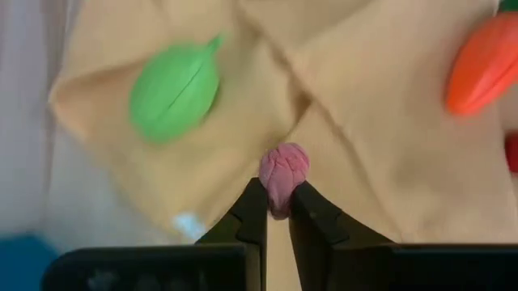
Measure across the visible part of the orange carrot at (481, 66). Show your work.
Physical size ≈ 5.7 cm
Endpoints: (481, 25), (481, 107)
Apparent size = 107 − 25 = 82 px
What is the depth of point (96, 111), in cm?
19.5
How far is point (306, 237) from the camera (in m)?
0.08
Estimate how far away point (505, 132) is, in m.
0.19
